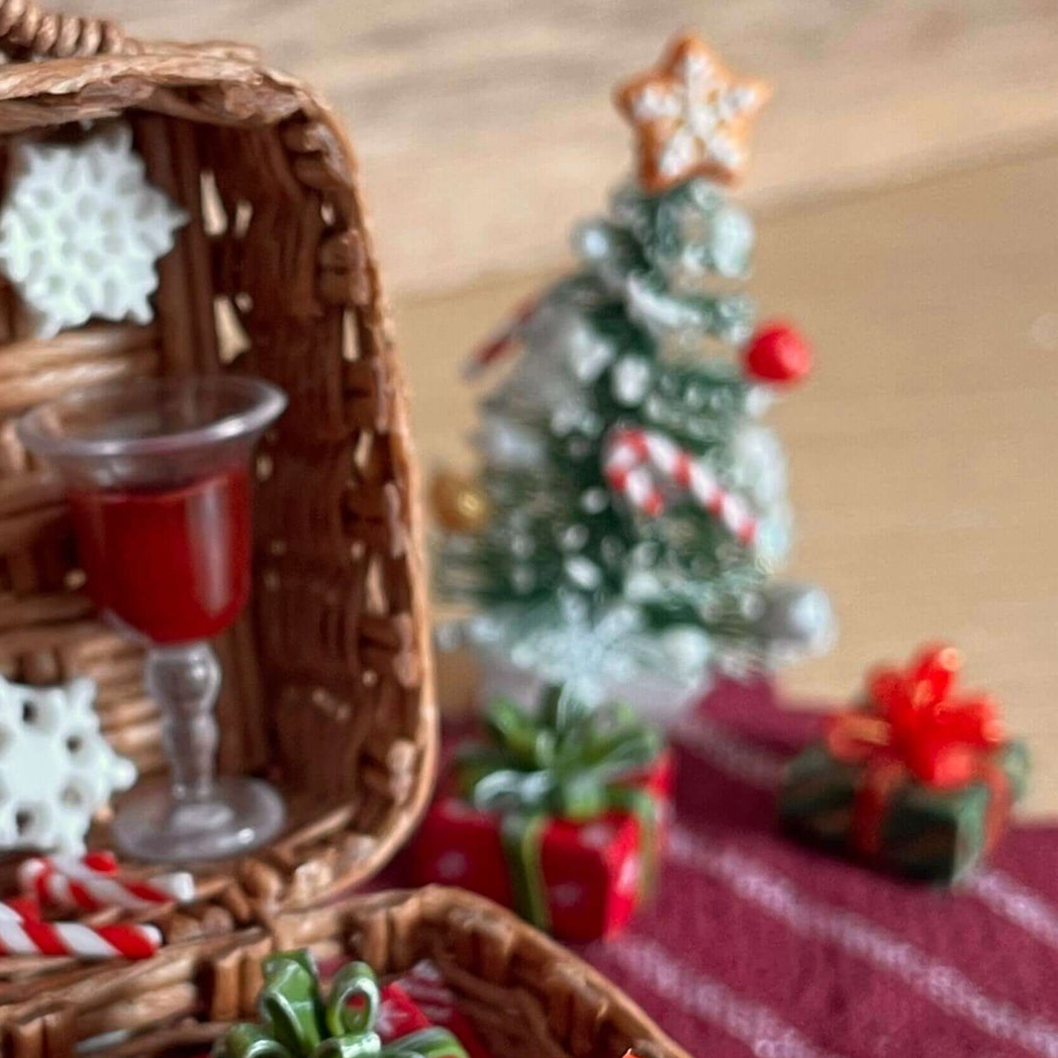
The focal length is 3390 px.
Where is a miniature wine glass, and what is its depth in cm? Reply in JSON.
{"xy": [170, 579], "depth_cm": 14.9}
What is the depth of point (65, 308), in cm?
14.8
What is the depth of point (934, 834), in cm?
17.1
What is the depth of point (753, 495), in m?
0.179
